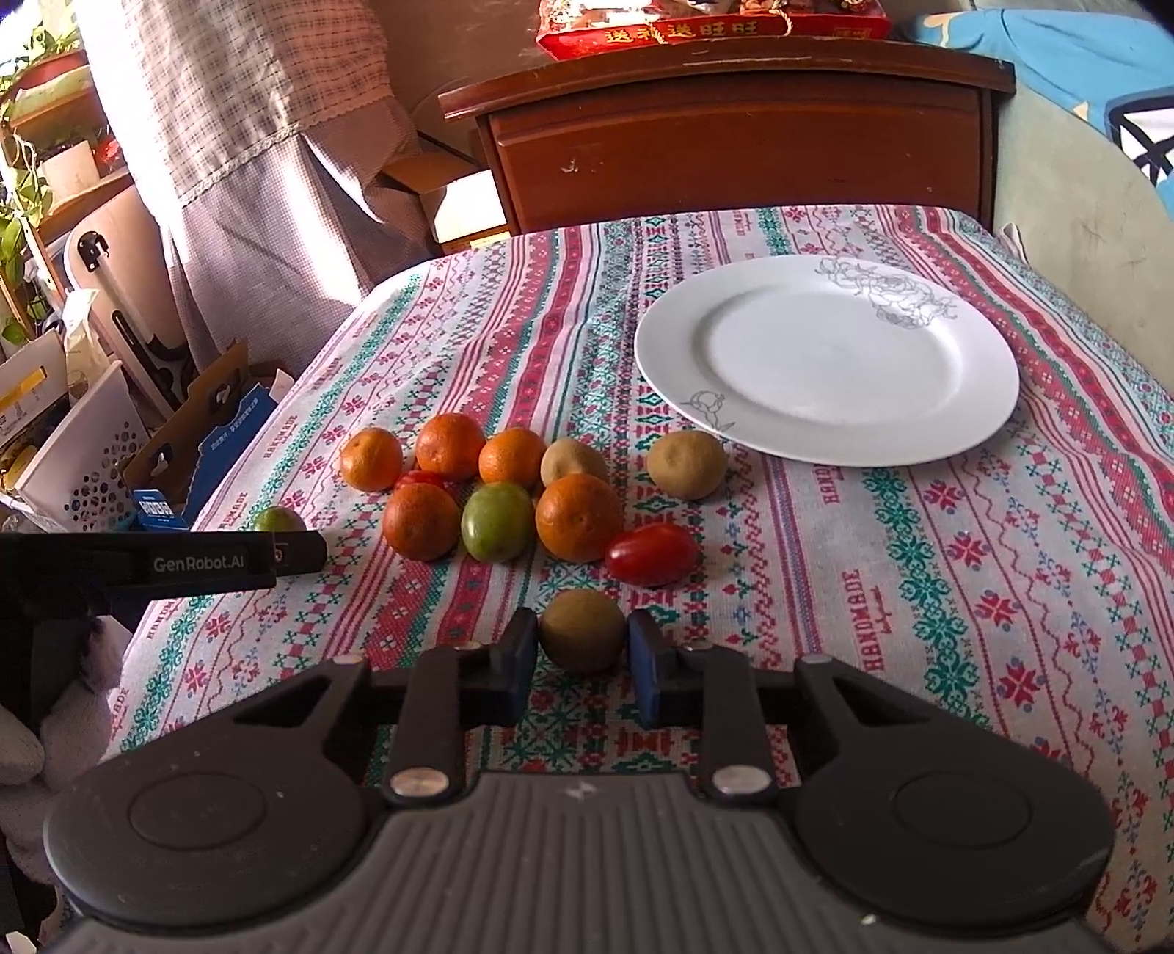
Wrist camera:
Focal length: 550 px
**Question:** I'm curious, is the green fruit at (499, 511) narrower than 40 mm? Answer yes or no.
**Answer:** yes

**Question:** The tomato at (654, 555) is the goal: which vertical direction on screen gets the white plate at (821, 359) there?
**Answer:** down

**Question:** The smaller round brown fruit at (580, 627) stays where it is. Does the white plate at (821, 359) need to be moved left or right to reach it?
**Answer:** left

**Question:** Look at the green fruit at (499, 511): is the white plate at (821, 359) to its left or its right in the photo?
**Answer:** right

**Question:** Would the tomato at (654, 555) be narrow enough to fit between fingers spread 9 mm apart? Answer yes or no.
**Answer:** no

**Question:** Down or up: in the picture, where is the smaller round brown fruit at (580, 627) compared with the white plate at (821, 359)?
**Answer:** down

**Question:** Does the smaller round brown fruit at (580, 627) have to move farther from or closer to the camera to get to the white plate at (821, 359)?
**Answer:** farther

